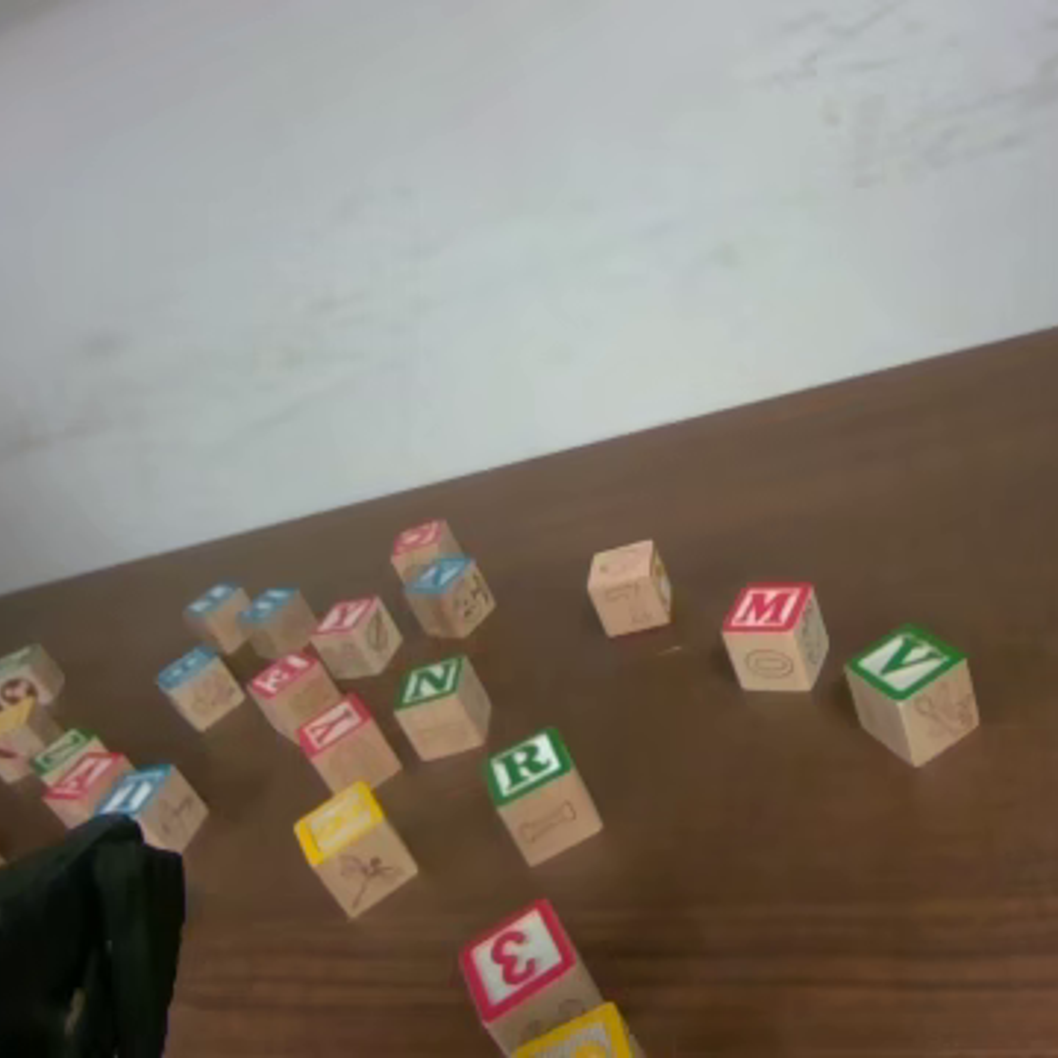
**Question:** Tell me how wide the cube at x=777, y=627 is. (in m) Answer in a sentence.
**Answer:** The width across the cube at x=777, y=627 works out to 0.039 m.

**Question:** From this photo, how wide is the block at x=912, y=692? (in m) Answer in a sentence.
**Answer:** To fit around the block at x=912, y=692, the fingers should spread 0.042 m.

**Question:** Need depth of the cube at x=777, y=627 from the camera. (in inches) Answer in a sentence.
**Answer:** The distance from the camera to the cube at x=777, y=627 is 14.3 in.

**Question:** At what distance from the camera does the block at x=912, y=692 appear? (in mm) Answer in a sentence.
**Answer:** The camera sees the block at x=912, y=692 at a depth of 309 mm.

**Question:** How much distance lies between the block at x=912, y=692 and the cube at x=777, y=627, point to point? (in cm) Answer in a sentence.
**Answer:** As the crow flies, the block at x=912, y=692 to the cube at x=777, y=627 is 6.7 cm.

